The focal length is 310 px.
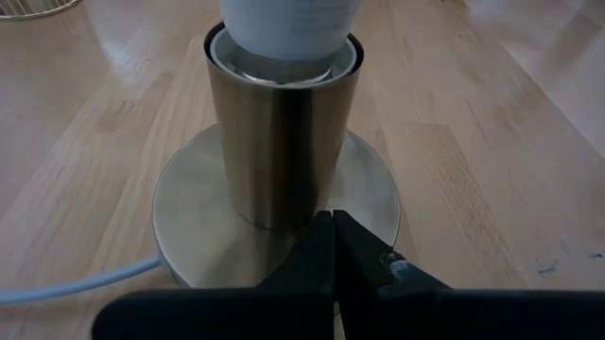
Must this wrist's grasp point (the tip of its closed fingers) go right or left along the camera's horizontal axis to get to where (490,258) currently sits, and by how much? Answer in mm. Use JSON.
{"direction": "right", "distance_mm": 70}

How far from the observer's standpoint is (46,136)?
0.522ft

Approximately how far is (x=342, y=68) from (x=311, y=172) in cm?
3.7

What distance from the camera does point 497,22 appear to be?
0.286 meters

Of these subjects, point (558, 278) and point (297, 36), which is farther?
point (558, 278)

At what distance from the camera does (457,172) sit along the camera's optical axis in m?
0.163

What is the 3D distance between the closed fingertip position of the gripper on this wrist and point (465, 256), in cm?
6.6

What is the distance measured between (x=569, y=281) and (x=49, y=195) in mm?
230

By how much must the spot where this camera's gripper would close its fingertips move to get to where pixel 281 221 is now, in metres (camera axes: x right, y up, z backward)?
(-0.020, -0.001, -0.016)

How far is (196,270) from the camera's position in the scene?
116mm

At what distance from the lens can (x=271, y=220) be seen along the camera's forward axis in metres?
0.126

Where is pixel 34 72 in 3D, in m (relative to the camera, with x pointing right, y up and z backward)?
(-0.171, 0.064, -0.192)

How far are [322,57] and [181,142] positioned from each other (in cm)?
10.9

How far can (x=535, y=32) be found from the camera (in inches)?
10.97

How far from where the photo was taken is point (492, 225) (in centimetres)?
14.3

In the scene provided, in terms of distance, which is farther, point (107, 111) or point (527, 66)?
point (527, 66)

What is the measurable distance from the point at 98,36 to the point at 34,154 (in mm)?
118

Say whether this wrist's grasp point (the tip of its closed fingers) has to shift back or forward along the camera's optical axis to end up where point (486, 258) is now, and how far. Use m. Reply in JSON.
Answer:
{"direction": "forward", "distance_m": 0.022}

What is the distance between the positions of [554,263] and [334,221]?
11.0cm

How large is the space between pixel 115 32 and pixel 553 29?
0.381 meters

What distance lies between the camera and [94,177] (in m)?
0.145

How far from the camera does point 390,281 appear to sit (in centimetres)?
6.0

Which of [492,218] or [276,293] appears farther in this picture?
[492,218]

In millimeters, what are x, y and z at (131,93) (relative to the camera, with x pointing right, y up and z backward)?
(-106, 48, -186)

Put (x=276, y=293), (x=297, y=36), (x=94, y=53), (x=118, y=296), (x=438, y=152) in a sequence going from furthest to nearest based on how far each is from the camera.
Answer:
1. (x=94, y=53)
2. (x=438, y=152)
3. (x=118, y=296)
4. (x=297, y=36)
5. (x=276, y=293)

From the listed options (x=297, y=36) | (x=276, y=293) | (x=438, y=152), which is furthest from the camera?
(x=438, y=152)

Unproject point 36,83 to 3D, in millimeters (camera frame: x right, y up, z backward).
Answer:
(-164, 55, -185)
